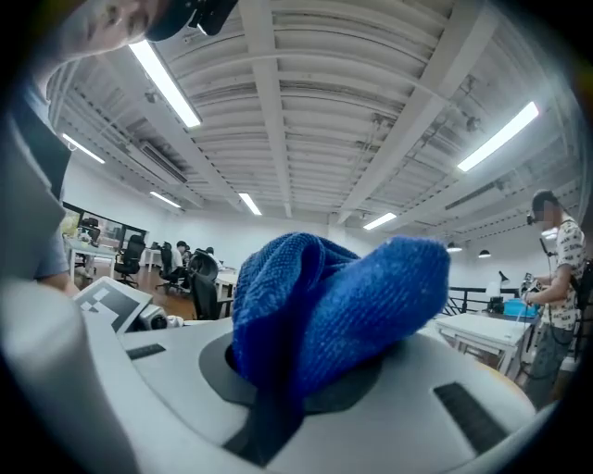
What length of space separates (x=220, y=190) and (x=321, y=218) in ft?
9.303

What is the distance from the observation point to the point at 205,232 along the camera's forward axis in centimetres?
397.7

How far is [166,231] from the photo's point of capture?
12.757ft

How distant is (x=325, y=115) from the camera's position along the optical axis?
4.463ft

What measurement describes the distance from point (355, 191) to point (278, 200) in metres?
2.049

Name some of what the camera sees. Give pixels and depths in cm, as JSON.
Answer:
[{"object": "blue cloth", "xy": [333, 305], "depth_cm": 7.7}]

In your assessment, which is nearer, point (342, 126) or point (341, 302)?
point (341, 302)

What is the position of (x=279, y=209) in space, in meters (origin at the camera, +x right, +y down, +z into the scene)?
(-0.487, -0.766, 4.081)

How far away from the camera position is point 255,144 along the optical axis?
6.583 ft

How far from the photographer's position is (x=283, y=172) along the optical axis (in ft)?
7.690

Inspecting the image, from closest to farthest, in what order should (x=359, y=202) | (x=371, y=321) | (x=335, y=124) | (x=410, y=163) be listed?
(x=371, y=321)
(x=335, y=124)
(x=410, y=163)
(x=359, y=202)

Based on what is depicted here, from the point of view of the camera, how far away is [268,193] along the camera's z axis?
3643 millimetres

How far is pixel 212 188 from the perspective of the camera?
354.6 cm

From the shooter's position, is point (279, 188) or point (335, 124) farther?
point (279, 188)

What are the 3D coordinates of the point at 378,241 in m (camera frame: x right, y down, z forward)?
(2.480, 0.170, 3.839)

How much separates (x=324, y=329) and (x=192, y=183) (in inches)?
183.72

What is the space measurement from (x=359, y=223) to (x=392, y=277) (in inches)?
168.76

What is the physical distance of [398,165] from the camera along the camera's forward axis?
6.111ft
